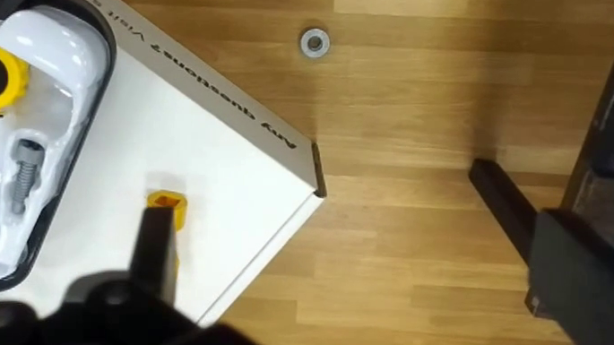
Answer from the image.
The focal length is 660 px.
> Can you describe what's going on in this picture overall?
A white cardboard box with printing on its side sits on a wooden surface, with a dark-rimmed tray holding a grey screw and a yellow part at the upper left. A small grey ring lies on the wood beside the box, and a small yellow piece is on top of the box. Dark, blurry shapes, probably parts of the gripper, show at the bottom, and more dark objects are at the right.
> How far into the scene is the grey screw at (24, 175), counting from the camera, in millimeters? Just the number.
410
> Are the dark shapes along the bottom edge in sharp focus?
No, they're blurry.
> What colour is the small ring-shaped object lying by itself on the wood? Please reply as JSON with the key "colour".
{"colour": "grey"}
